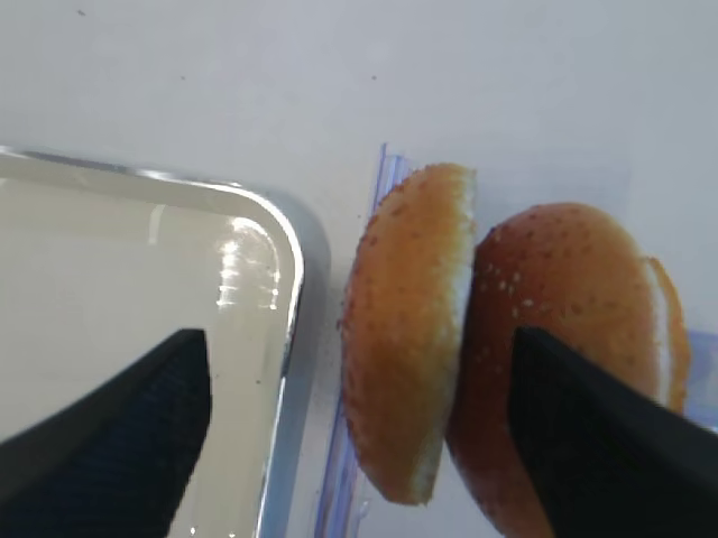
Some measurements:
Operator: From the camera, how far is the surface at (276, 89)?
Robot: 21 cm
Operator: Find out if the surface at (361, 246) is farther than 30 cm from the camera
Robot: No
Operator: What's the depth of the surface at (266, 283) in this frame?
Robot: 21 cm
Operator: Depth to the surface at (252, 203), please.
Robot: 19 cm
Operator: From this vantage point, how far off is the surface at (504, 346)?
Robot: 13 cm
